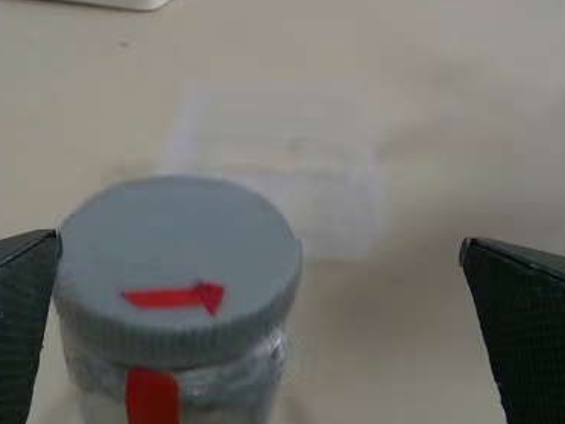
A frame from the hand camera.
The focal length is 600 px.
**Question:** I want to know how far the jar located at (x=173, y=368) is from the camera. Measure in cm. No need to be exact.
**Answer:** 9 centimetres.

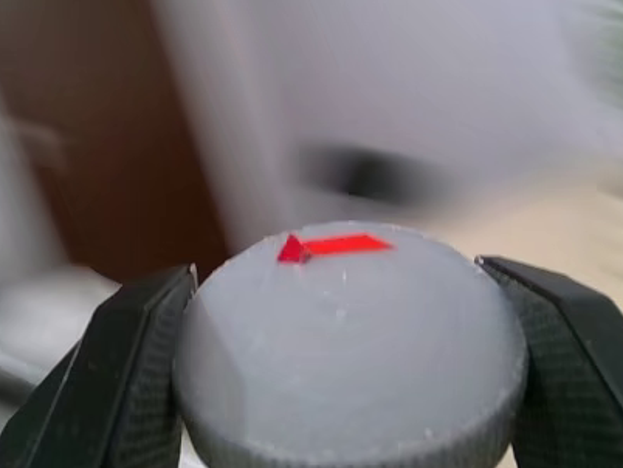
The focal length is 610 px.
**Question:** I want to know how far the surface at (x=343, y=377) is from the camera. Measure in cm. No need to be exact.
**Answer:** 7 centimetres.

